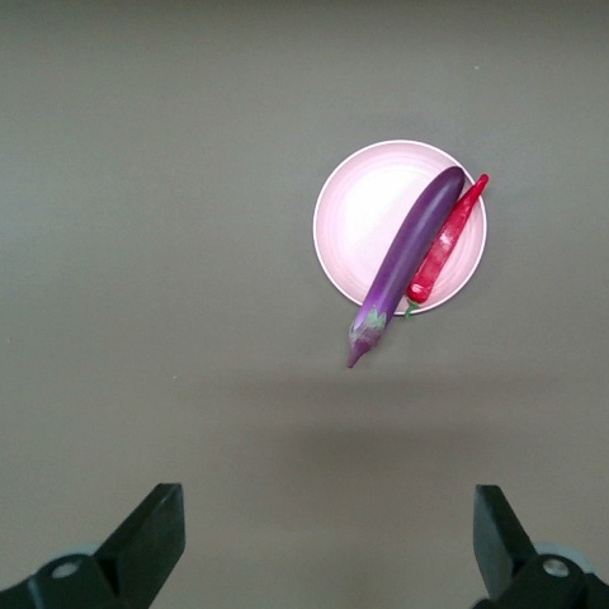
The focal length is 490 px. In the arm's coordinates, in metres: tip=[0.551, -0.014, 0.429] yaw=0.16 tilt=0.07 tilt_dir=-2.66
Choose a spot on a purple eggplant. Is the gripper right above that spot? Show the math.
Purple eggplant: pixel (429, 212)
Going straight down, the gripper lands at: (376, 328)
Error right in the picture ≈ 0.057 m
Error up in the picture ≈ 0.123 m
Picture right, in the arm's axes = (cos(yaw), sin(yaw)) = (cos(0.16), sin(0.16)) = (0.987, 0.159)
Picture up, in the arm's axes = (-sin(yaw), cos(yaw)) = (-0.159, 0.987)
Move = error right × picture right + error up × picture up = 0.057 × (0.987, 0.159) + 0.123 × (-0.159, 0.987) = (0.037, 0.130) m
New position = tip + move = (0.551, -0.014) + (0.037, 0.130) = (0.588, 0.116) m
Length of the move = √(0.037² + 0.130²) = 0.135 m
Lined up (within 0.02 m)? 0.135 ≥ 0.02, so no
